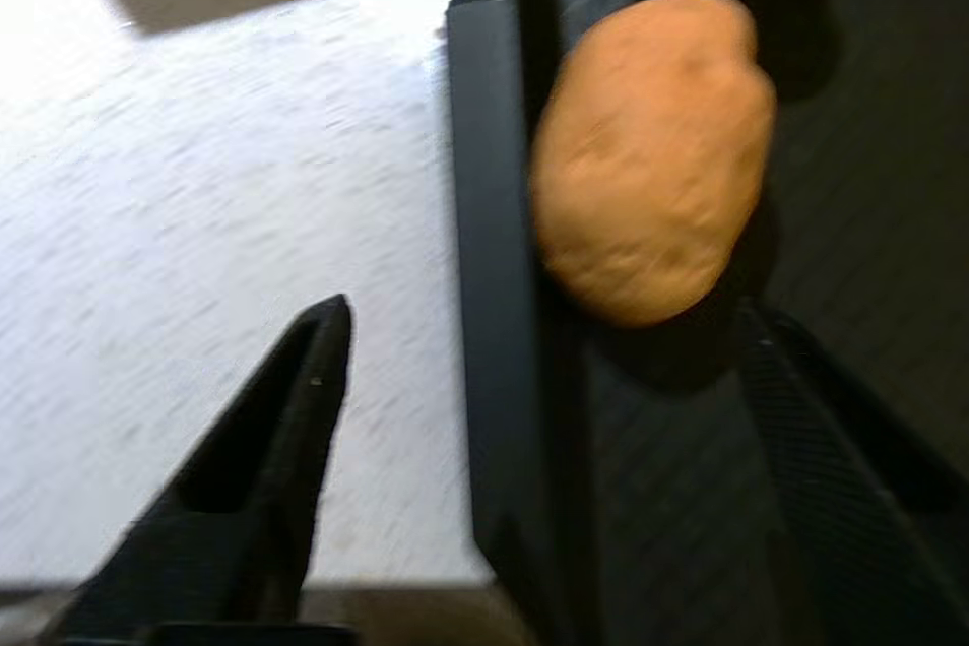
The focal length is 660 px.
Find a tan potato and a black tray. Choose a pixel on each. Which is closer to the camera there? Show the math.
Tan potato: pixel (651, 156), depth ≈ 16.9 cm
Black tray: pixel (489, 274), depth ≈ 21.2 cm
Depths: 16.9 < 21.2
Answer: tan potato
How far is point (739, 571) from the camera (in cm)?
20.8
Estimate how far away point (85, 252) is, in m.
0.270
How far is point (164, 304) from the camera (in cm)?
26.1
